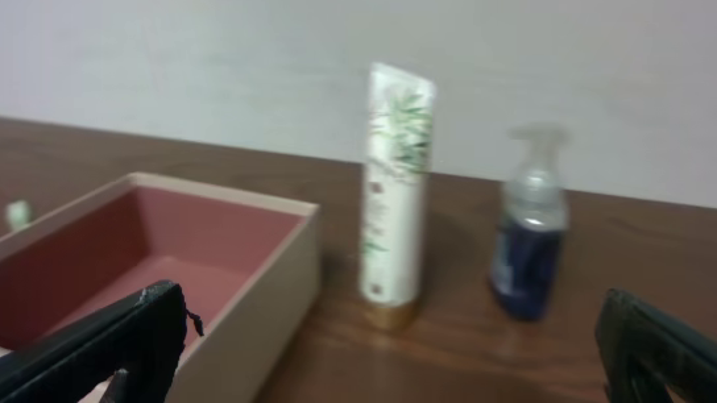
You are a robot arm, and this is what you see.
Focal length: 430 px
1. Work out how far the bottle at 535,217 is from the camera's viewpoint. (Unit: metres) Round it.
0.34
2. Work out how far the small box at 222,239 is from the camera's viewpoint. (Unit: metres) Round it.
0.40
3. Before grasping the bottle at 535,217, does the gripper need to go left? True or false?
false
4. Am I to the right of the small box at 222,239, meaning I should slide left? True or false?
true
